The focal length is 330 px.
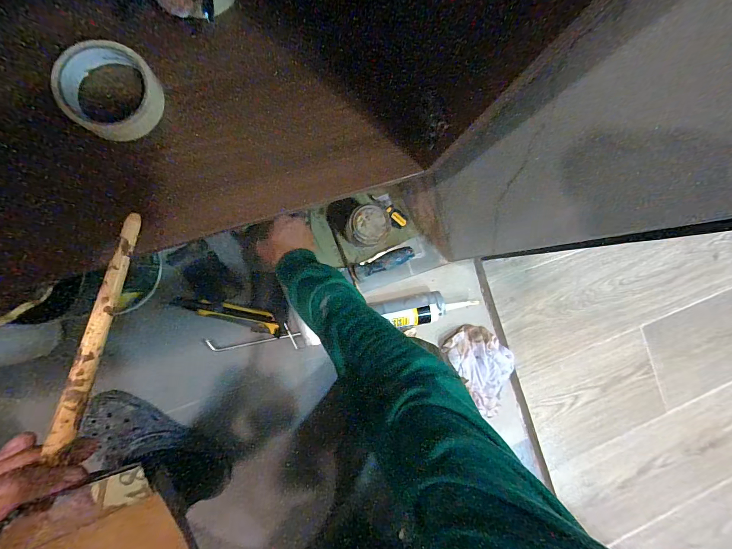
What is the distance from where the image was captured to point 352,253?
652mm

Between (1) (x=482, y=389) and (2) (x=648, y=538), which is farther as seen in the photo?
(2) (x=648, y=538)

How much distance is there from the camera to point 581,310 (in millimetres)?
719

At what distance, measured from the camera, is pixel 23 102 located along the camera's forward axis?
38.3cm

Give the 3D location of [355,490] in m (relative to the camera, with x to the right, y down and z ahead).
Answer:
(-0.013, 0.275, 0.417)

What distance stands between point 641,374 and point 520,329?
319 millimetres

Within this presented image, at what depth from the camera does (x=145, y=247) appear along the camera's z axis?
570 millimetres

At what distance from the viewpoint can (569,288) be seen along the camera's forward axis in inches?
27.65

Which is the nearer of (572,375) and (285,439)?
(285,439)

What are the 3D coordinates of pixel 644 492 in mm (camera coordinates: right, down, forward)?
(644, 502, 758)

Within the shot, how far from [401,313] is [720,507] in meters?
0.95

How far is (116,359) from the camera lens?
558 mm

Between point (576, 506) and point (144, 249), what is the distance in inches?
38.70

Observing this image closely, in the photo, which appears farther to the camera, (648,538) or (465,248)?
(648,538)

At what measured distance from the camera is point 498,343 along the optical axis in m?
0.68

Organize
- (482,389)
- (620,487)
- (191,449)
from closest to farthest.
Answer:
1. (191,449)
2. (482,389)
3. (620,487)

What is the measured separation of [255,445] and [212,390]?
12.6cm

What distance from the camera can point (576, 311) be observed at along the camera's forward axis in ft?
2.35

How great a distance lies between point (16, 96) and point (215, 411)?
518 mm

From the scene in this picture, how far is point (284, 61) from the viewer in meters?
0.47

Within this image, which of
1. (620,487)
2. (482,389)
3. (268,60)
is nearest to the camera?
(268,60)

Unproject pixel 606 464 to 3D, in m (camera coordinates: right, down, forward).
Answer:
(0.537, 0.426, 0.735)

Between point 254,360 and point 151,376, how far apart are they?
169mm
